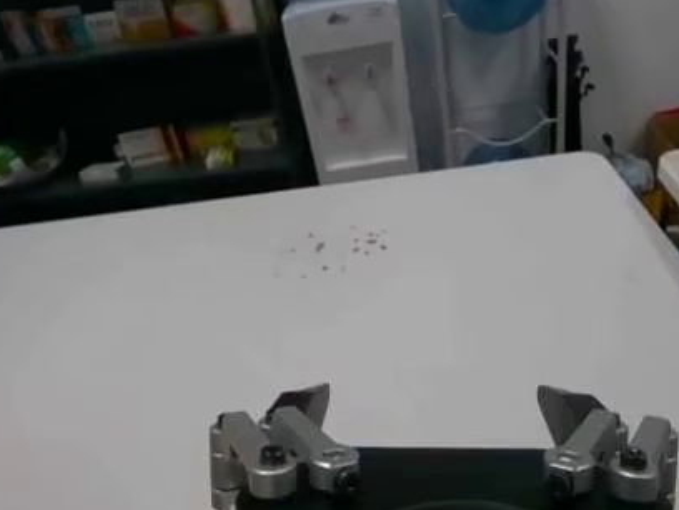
the surface at column 22, row 229 distance to camera (cm): 77.1
the surface at column 475, row 200 depth from viewpoint (cm): 59.9
the surface at column 563, row 320 distance from lens (cm): 41.0
depth at the surface at column 115, row 450 (cm): 40.3
depth at the surface at column 190, row 85 (cm): 190.3
the surface at column 115, row 450–the surface at column 112, row 432 distance (cm): 2.1
how much farther the surface at column 520, row 49 is than the surface at column 112, row 432 (cm): 133.7
the surface at column 563, row 320 distance from the surface at column 190, row 85 (cm): 174.6
